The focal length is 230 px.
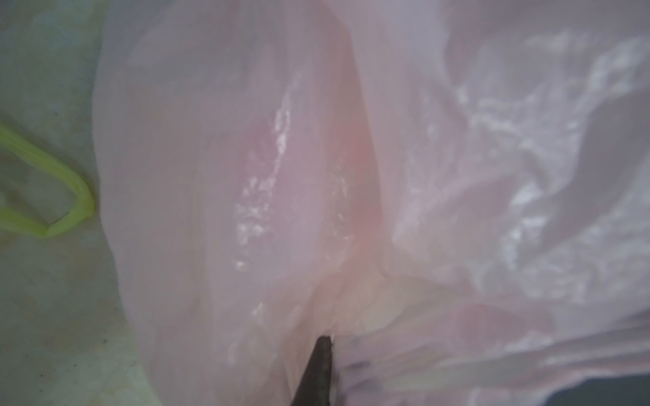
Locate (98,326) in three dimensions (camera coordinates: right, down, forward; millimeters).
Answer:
(-194, 87, 187)

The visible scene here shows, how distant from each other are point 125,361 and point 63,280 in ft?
0.26

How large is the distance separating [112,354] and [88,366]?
0.02 metres

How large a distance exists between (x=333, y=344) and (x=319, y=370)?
0.02 meters

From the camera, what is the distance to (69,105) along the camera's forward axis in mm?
182

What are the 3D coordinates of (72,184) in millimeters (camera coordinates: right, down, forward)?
(-208, -22, 182)

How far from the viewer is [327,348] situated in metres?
0.08

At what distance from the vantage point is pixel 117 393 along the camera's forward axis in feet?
0.62

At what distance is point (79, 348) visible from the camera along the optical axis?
18.5 centimetres

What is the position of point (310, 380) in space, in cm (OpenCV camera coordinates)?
(-0.7, 4.7, 6.9)

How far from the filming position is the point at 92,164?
0.19 m

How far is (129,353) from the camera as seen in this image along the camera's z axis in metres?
0.19

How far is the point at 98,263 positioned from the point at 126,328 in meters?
0.06

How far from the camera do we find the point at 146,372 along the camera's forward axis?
0.638 feet

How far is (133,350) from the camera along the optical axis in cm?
19.3

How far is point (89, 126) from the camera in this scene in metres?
0.18

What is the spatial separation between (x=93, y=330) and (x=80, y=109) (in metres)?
0.17
